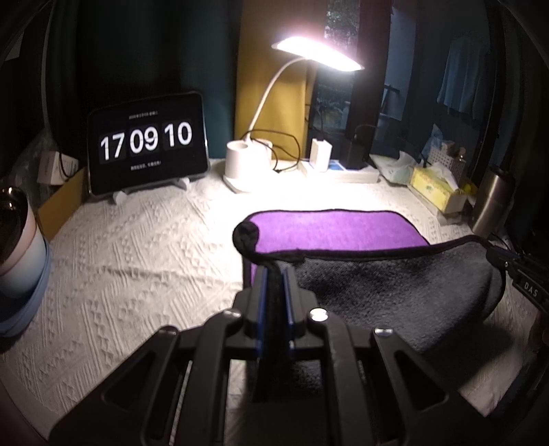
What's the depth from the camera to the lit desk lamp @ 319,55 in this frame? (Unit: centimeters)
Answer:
20 cm
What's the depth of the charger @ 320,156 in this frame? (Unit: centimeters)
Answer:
40 cm
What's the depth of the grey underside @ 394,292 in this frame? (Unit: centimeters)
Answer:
14 cm
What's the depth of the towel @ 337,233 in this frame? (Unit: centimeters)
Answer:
30 cm
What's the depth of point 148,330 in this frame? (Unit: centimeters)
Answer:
16 cm
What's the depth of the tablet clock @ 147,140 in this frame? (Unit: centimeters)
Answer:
33 cm
